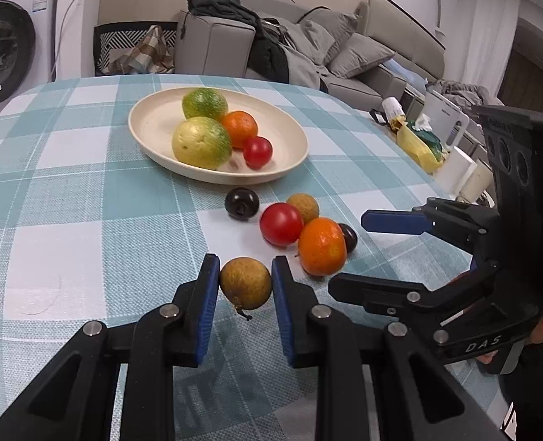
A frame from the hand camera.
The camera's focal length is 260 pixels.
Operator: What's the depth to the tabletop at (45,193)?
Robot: 18.5 cm
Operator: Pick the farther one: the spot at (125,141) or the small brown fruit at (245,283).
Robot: the spot at (125,141)
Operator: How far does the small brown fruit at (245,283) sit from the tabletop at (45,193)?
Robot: 23.4 cm
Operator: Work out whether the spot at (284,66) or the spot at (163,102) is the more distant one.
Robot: the spot at (284,66)
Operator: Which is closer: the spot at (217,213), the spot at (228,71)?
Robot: the spot at (217,213)
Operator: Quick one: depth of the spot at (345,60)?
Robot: 152.6 cm
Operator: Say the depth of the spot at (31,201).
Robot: 17.2 cm
